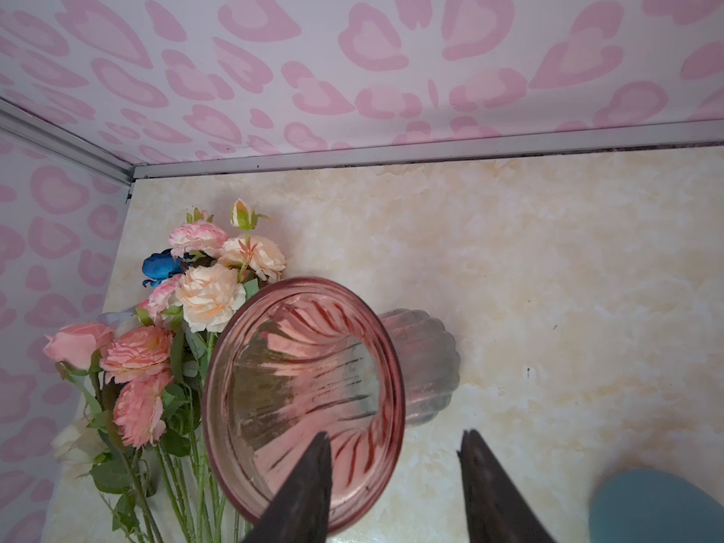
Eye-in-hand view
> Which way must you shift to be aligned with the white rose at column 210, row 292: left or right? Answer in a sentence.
The lateral correction needed for the white rose at column 210, row 292 is to the left.
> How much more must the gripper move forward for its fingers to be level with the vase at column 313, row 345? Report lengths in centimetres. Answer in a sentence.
The approach depth from the fingertips to the vase at column 313, row 345 is about 6.2 centimetres.
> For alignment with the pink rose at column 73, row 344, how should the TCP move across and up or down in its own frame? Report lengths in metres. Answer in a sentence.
To center the pink rose at column 73, row 344 on the tool axis, the gripper moves 0.361 metres to the left and 0.135 metres down.
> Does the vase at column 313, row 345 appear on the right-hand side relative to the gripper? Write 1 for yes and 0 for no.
0
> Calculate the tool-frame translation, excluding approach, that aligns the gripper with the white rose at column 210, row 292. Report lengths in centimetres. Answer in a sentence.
To line the gripper up with the white rose at column 210, row 292 in its own frame, it should move 18.7 centimetres to the left and 7.1 centimetres down.
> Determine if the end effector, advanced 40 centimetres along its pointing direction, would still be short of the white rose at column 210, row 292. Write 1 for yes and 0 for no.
0
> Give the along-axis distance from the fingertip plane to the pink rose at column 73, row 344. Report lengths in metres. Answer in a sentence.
Along where the gripper points, the separation between its tips and the pink rose at column 73, row 344 is 0.218 metres.
